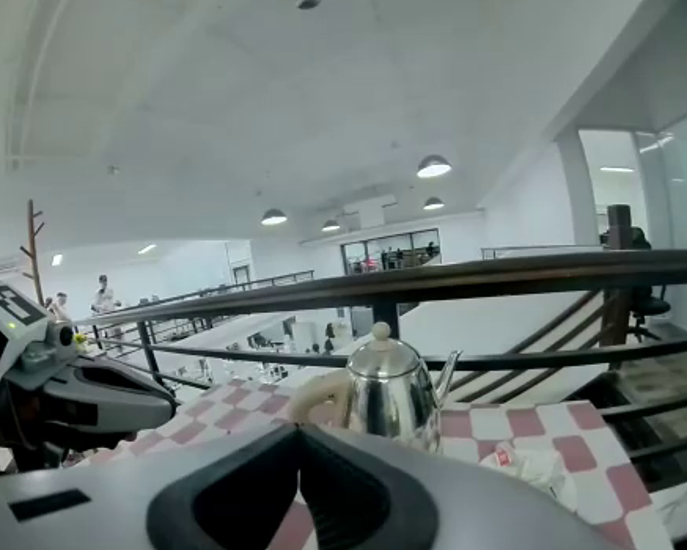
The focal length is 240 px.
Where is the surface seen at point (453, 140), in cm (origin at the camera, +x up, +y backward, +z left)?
(232.8, -383.4, -192.5)

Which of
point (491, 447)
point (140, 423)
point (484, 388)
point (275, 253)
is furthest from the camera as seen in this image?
point (275, 253)

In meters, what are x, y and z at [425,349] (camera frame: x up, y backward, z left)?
(-0.621, -1.954, -0.715)

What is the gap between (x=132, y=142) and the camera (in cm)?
238.0

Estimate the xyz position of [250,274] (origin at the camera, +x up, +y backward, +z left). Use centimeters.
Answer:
(6.0, -566.7, 231.4)

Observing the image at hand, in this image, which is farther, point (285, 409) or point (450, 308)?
point (450, 308)

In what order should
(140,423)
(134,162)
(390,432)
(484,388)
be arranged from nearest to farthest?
(140,423), (390,432), (484,388), (134,162)

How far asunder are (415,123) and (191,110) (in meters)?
3.266

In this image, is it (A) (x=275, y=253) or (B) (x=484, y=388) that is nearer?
(B) (x=484, y=388)

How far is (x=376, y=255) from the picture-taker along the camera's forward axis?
271.34 inches

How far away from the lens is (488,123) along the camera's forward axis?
2.985 meters

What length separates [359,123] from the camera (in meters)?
3.561

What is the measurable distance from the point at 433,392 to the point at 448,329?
1.847m

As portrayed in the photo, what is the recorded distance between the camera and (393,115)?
3390 millimetres

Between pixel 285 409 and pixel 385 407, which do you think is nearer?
pixel 385 407

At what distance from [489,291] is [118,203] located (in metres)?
5.005

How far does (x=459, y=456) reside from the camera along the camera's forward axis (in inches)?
12.03

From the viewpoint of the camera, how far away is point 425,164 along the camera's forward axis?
11.647ft

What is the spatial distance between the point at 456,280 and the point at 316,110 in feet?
12.094

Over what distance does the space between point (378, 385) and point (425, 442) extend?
10.3cm

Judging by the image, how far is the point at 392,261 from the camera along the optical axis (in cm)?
683.4

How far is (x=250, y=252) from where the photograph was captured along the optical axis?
5.729m

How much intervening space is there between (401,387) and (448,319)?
190.7 centimetres
